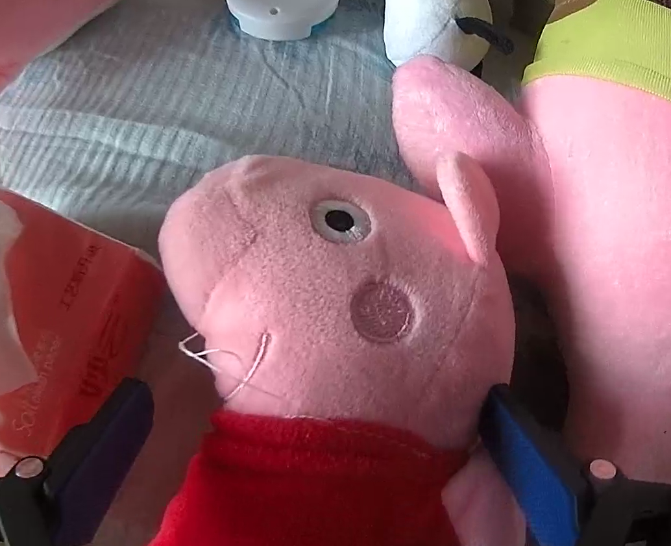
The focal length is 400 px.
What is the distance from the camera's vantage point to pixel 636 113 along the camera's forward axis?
94 mm

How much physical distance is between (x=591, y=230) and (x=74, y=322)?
16.3 cm

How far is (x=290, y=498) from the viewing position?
0.08m

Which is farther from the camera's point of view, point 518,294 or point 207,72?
point 207,72

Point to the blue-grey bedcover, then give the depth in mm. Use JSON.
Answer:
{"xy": [156, 91], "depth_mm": 181}

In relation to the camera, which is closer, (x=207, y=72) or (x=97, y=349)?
(x=97, y=349)

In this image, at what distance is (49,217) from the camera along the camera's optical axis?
4.28 inches

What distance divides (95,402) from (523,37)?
311 millimetres

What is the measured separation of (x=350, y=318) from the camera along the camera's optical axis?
89mm

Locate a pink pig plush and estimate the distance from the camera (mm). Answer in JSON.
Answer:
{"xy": [331, 286], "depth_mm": 91}

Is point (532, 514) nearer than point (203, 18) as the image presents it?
Yes

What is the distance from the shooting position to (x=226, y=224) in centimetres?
9.8

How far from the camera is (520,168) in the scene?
0.381 feet

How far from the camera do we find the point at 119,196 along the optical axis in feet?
0.53

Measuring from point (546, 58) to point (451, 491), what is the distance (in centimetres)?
15.2

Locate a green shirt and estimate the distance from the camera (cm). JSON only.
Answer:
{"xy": [616, 45], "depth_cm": 9.9}

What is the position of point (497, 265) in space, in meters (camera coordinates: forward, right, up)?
(0.103, 0.044, 0.002)

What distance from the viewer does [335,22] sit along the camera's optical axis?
0.20m

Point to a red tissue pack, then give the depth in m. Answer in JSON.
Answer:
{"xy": [65, 325], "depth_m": 0.101}

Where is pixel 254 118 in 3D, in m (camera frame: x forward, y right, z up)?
(0.180, -0.038, 0.075)

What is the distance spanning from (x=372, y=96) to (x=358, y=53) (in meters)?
0.03
